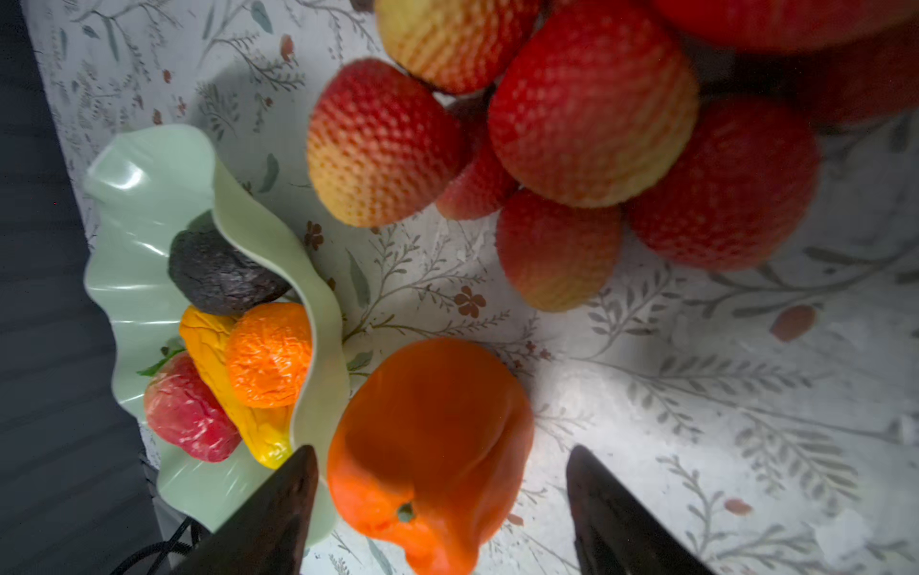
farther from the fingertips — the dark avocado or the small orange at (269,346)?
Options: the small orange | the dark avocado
the dark avocado
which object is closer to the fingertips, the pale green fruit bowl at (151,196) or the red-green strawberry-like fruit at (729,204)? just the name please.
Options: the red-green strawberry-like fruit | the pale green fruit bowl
the red-green strawberry-like fruit
